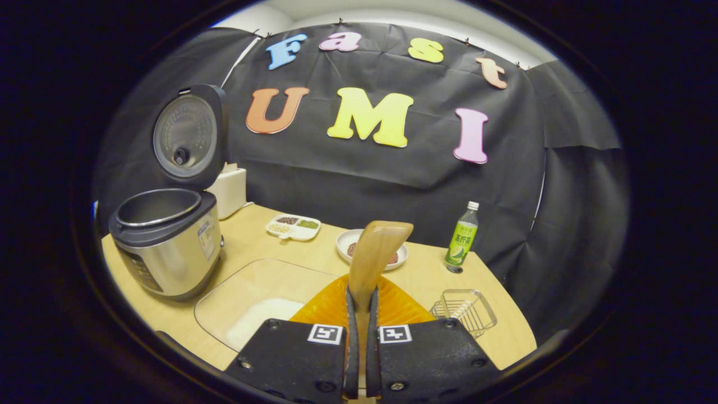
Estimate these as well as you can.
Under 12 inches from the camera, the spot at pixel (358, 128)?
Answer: Nope
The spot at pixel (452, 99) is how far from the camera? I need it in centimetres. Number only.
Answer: 65.9
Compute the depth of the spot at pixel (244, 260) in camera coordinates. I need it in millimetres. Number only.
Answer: 345
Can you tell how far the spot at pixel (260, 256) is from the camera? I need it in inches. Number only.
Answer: 15.1
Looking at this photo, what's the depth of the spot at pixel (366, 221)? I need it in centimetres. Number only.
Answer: 82.6
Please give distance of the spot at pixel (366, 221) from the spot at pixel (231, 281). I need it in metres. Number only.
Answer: 0.637
